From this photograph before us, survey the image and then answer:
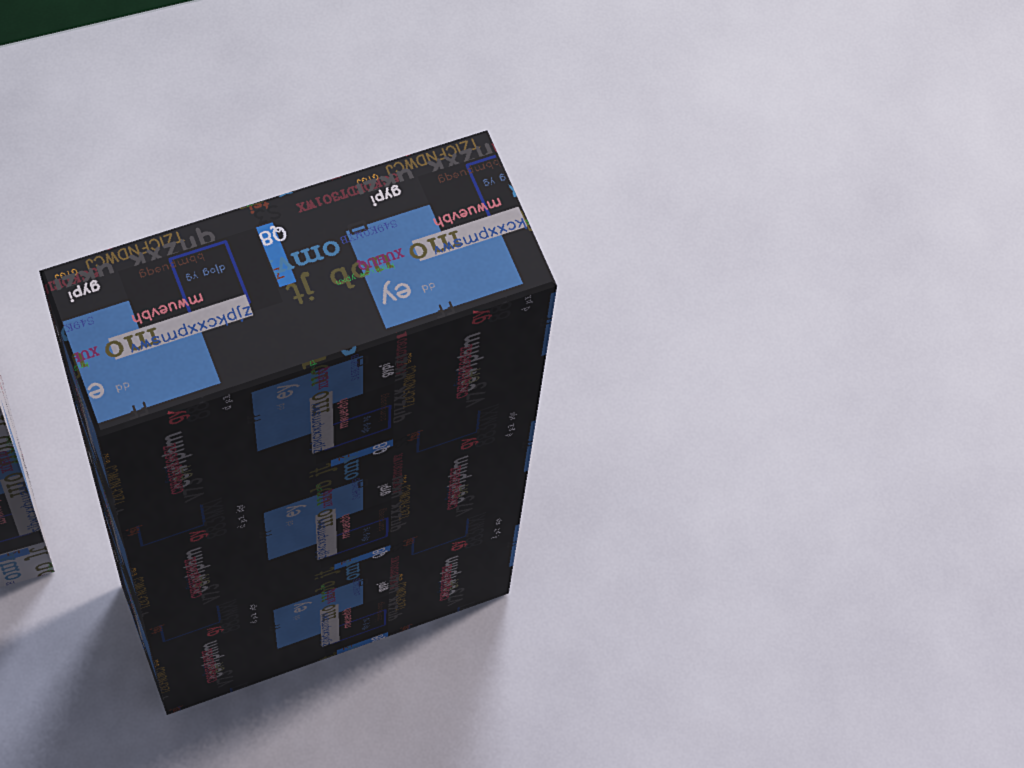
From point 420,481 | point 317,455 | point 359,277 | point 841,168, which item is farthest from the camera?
point 841,168

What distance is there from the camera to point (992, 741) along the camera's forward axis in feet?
1.912

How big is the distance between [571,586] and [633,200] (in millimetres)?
110

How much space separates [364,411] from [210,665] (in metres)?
0.118

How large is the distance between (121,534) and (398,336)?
7.5 cm

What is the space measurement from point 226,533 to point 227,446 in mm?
42

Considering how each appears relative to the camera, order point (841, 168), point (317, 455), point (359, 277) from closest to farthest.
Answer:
point (359, 277)
point (317, 455)
point (841, 168)

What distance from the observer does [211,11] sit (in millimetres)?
658

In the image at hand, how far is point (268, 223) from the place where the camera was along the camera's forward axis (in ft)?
1.457

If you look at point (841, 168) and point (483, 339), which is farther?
point (841, 168)

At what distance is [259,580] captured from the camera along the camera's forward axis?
1.699 ft

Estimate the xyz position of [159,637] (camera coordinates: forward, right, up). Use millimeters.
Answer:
(525, -76, -55)

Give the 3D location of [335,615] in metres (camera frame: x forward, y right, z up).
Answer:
(0.557, -0.040, -0.053)

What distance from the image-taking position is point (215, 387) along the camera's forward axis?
0.430m

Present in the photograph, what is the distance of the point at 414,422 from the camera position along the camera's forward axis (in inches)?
18.66

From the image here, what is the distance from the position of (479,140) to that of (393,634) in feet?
0.558

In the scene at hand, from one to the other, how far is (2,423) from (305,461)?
0.249 ft

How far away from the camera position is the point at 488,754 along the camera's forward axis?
0.575m

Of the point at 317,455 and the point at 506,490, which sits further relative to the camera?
the point at 506,490

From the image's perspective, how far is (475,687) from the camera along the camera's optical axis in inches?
22.89

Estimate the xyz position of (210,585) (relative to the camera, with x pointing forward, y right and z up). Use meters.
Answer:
(0.510, -0.063, -0.042)

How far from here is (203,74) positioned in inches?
25.55

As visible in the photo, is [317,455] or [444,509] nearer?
[317,455]
